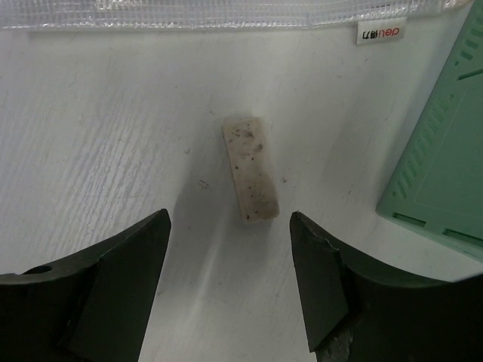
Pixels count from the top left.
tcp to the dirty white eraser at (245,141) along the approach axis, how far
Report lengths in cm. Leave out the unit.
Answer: 3.2
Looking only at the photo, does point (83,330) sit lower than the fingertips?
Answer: yes
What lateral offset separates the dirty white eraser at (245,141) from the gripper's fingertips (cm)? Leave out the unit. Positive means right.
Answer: 0.8
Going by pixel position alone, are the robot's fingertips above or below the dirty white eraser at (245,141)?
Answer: below
